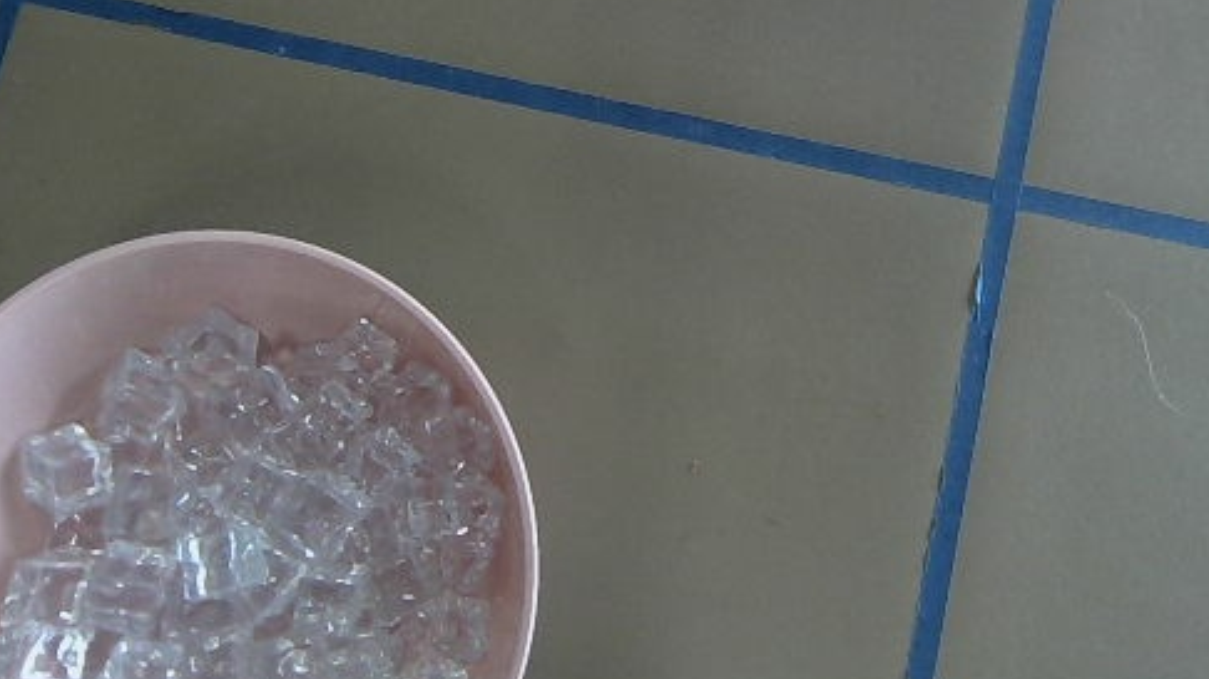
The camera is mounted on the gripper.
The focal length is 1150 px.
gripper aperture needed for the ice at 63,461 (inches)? approximately 1.1 inches
